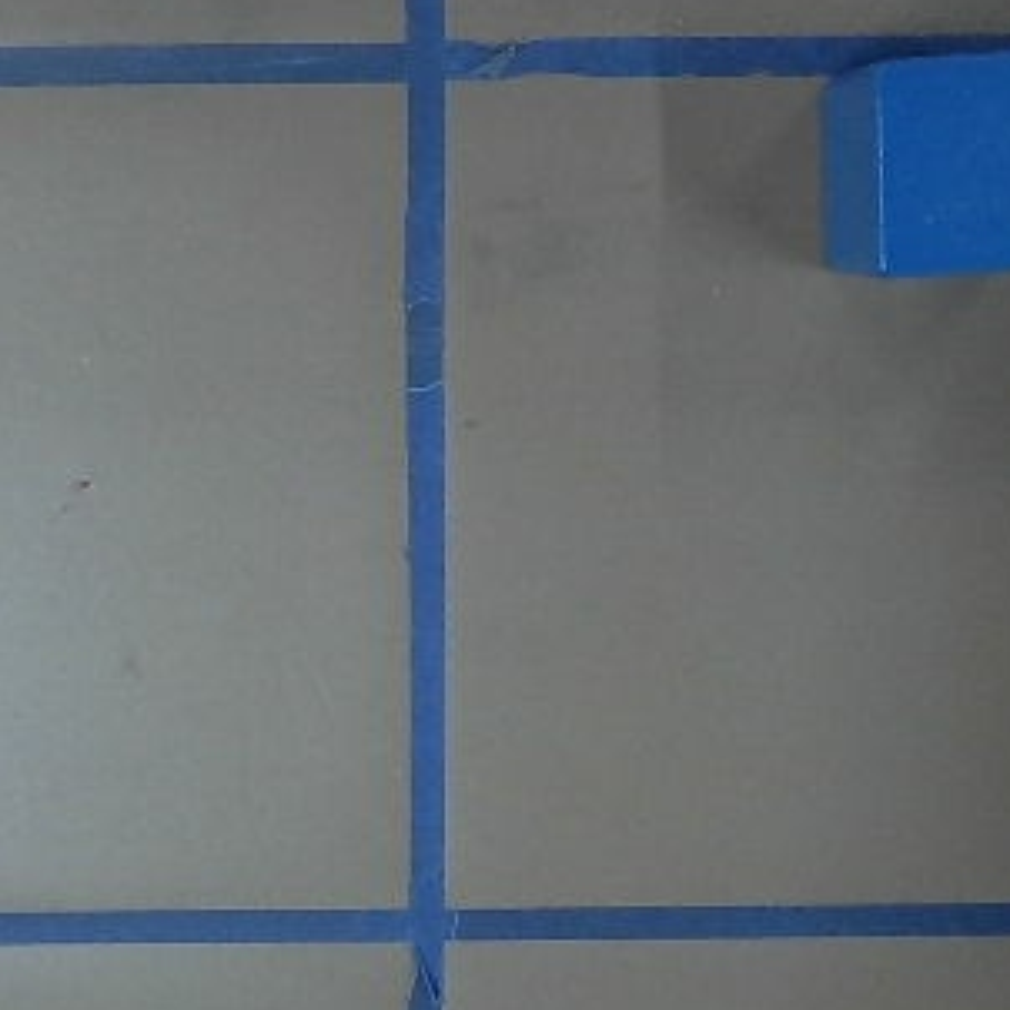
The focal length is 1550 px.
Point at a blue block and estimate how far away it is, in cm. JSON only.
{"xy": [954, 152], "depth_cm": 35.7}
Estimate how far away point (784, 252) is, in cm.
41.1
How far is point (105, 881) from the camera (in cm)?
44.5
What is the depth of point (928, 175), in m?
0.36
